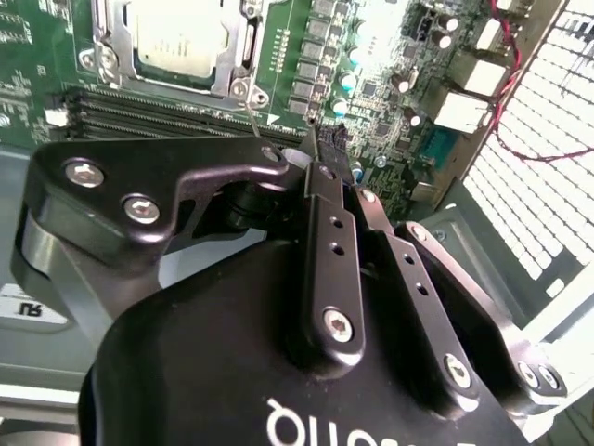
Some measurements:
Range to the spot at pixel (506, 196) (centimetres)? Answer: 16.7 centimetres
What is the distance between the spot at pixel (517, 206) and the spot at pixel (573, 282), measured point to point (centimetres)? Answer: 5.5 centimetres
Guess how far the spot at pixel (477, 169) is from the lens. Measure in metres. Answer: 0.192 metres
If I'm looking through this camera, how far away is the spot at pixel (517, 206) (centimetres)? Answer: 15.9 centimetres
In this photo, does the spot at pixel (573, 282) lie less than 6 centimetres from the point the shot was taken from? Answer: No
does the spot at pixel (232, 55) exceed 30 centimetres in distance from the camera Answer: No
